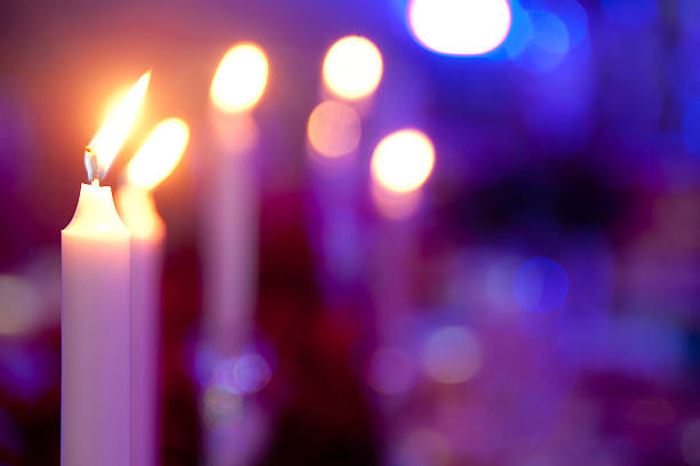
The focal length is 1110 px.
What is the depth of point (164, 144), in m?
0.454
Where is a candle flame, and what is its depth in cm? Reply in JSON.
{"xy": [114, 130], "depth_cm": 35.8}
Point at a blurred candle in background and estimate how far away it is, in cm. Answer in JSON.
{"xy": [232, 199], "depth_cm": 55.1}
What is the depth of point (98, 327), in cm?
31.9
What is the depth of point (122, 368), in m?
0.321
